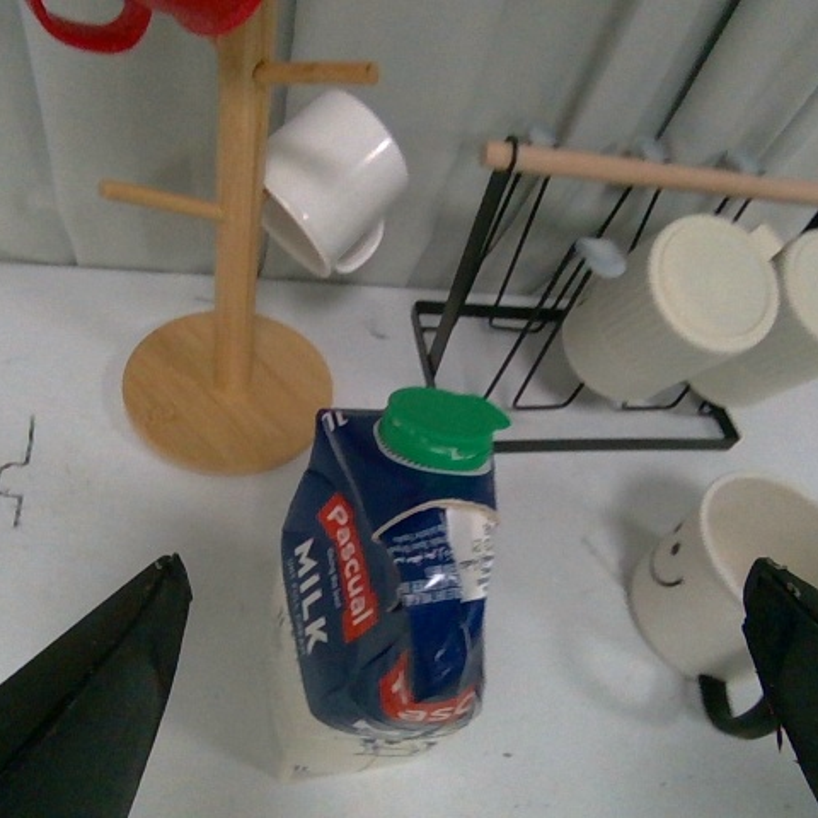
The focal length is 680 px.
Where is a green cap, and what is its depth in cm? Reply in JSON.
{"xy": [443, 430], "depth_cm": 17.8}
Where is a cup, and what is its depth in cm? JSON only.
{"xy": [336, 169], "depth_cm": 32.8}
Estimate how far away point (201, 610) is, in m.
0.34
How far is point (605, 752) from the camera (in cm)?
34.2
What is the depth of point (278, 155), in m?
0.32
